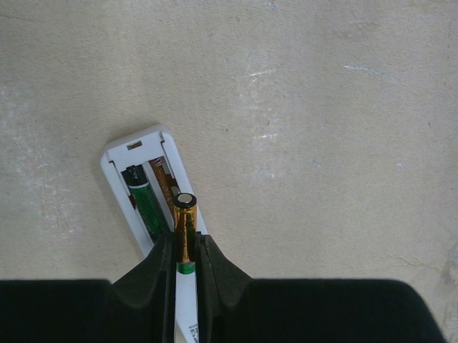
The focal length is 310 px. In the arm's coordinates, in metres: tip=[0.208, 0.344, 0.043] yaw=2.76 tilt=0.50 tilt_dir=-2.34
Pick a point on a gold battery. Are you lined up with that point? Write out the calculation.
Gold battery: at (184, 214)
Going straight down, the gripper lands at: (187, 230)
Offset right in the image ≈ -0.003 m
Offset up in the image ≈ 0.013 m
Image right, in the arm's axes = (cos(yaw), sin(yaw)) = (cos(2.76), sin(2.76)) = (-0.928, 0.372)
Image up, in the arm's axes = (-sin(yaw), cos(yaw)) = (-0.372, -0.928)
Move = offset right × image right + offset up × image up = -0.003 × (-0.928, 0.372) + 0.013 × (-0.372, -0.928) = (-0.002, -0.013) m
Goal = tip + move = (0.208, 0.344) + (-0.002, -0.013) = (0.206, 0.331) m
Distance to move = √((-0.002)² + (-0.013)²) = 0.013 m
Lined up (within 0.02 m)? 0.013 < 0.02, so yes
